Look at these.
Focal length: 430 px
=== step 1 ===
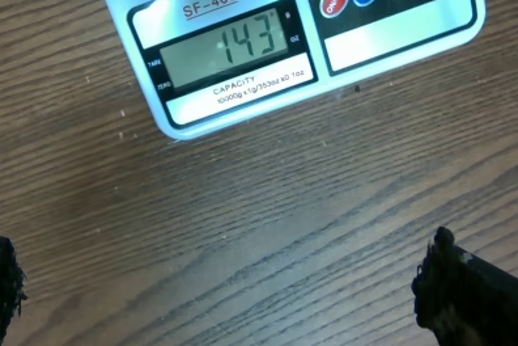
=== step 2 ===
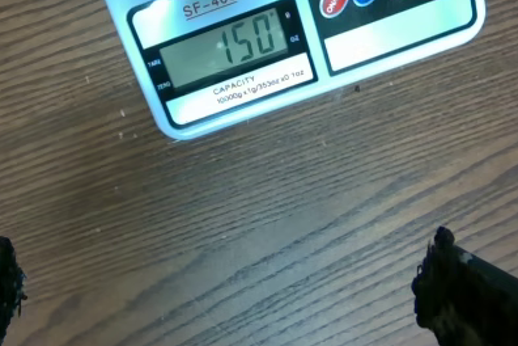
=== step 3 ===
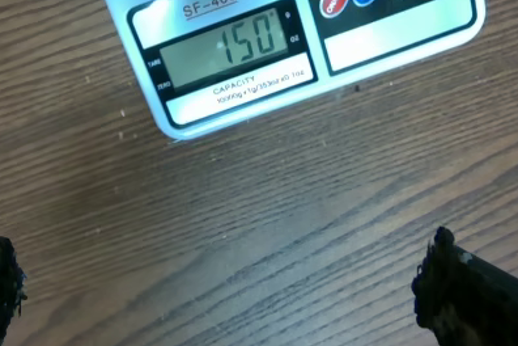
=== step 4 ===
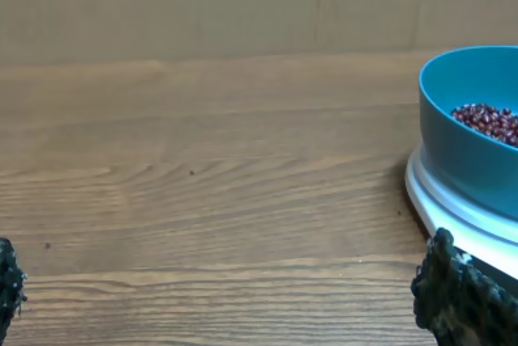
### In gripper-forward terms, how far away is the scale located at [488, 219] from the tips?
15 centimeters

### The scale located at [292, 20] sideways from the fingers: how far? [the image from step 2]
right by 3 centimeters

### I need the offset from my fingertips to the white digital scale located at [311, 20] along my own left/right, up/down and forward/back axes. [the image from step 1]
right by 4 centimeters; up by 3 centimeters; forward by 11 centimeters

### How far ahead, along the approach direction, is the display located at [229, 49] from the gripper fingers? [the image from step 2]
10 centimeters

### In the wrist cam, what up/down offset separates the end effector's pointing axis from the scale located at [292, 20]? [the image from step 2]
up by 3 centimeters

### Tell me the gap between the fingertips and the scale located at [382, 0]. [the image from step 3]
13 centimeters

